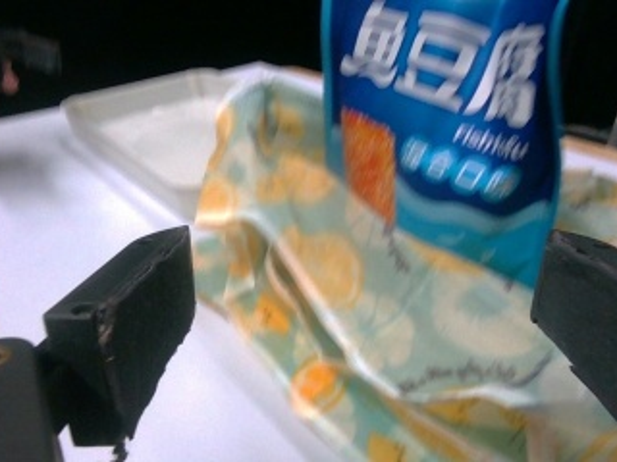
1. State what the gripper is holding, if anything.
Nothing, its jaws are open
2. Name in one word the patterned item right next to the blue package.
Cloth
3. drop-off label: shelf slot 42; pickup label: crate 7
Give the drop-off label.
Shelf slot 42
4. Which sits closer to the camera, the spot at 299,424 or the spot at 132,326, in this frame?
spot at 132,326
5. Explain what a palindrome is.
A palindrome is a word or phrase that reads the same forwards and backwards.
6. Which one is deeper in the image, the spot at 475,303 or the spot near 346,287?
spot near 346,287
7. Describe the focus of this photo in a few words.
Soft and somewhat blurry
